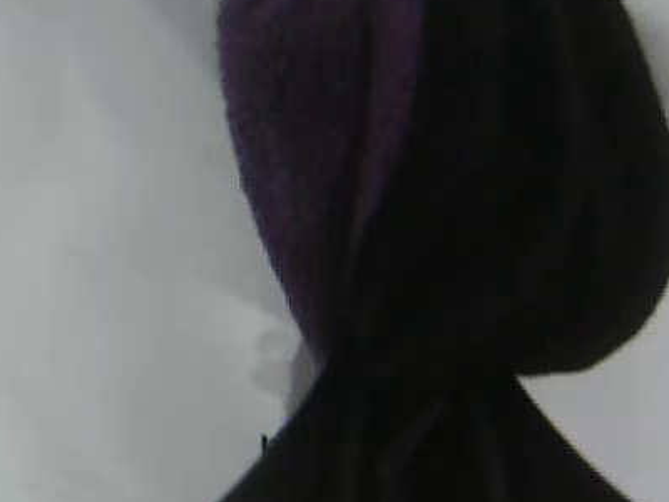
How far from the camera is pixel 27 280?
0.169 meters

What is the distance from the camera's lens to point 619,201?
10.9 cm

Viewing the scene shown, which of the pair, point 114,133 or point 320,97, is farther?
point 114,133

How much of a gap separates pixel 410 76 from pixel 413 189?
1.4cm

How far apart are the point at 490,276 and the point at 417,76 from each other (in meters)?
0.026

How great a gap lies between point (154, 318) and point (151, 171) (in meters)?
0.030

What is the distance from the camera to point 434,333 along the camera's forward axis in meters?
0.103

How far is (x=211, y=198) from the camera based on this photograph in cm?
15.0

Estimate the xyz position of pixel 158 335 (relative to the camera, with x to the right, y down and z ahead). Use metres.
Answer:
(-0.033, 0.016, 0.167)

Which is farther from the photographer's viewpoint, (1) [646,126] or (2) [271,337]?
(2) [271,337]

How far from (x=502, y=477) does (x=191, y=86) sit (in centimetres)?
8.5

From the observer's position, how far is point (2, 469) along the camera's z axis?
19.6cm

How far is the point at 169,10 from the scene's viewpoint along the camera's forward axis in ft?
0.446

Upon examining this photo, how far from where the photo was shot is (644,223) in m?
0.110

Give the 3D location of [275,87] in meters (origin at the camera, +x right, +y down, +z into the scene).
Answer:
(-0.008, -0.021, 0.108)

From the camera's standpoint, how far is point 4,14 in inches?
5.66

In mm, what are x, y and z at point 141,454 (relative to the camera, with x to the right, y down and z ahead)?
(-39, 41, 183)

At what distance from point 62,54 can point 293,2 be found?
56 millimetres

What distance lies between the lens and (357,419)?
0.096 m

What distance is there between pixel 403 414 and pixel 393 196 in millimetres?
25

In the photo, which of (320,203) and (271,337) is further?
(271,337)
